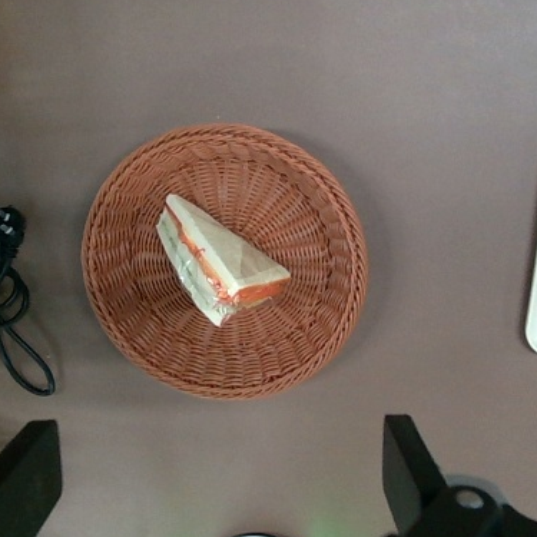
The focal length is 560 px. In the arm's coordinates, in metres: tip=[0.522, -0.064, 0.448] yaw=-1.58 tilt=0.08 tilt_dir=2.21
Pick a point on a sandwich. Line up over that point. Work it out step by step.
Sandwich: at (228, 277)
Spot straight below the gripper: (306, 202)
Error right in the picture: about -0.067 m
Error up in the picture: about -0.051 m
Picture right, in the arm's axes = (cos(yaw), sin(yaw)) = (cos(-1.58), sin(-1.58)) = (-0.009, -1.000)
Picture up, in the arm's axes = (-sin(yaw), cos(yaw)) = (1.000, -0.009)
Move = error right * picture right + error up * picture up = -0.067 * (-0.009, -1.000) + (-0.051) * (1.000, -0.009) = (-0.050, 0.067) m
Target = tip + move = (0.522, -0.064) + (-0.050, 0.067) = (0.472, 0.003) m
Distance to move = sqrt((-0.050)^2 + 0.067^2) = 0.084 m
Lined up before the move (within 0.02 m)? 0.084 >= 0.02, so no
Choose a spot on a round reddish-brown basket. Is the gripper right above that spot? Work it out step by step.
Round reddish-brown basket: at (244, 175)
Spot straight below the gripper: (306, 202)
Error right in the picture: about -0.065 m
Error up in the picture: about 0.029 m
Picture right, in the arm's axes = (cos(yaw), sin(yaw)) = (cos(-1.58), sin(-1.58)) = (-0.009, -1.000)
Picture up, in the arm's axes = (-sin(yaw), cos(yaw)) = (1.000, -0.009)
Move = error right * picture right + error up * picture up = -0.065 * (-0.009, -1.000) + 0.029 * (1.000, -0.009) = (0.030, 0.065) m
Target = tip + move = (0.522, -0.064) + (0.030, 0.065) = (0.552, 0.001) m
Distance to move = sqrt(0.030^2 + 0.065^2) = 0.072 m
Lined up (within 0.02 m)? 0.072 >= 0.02, so no
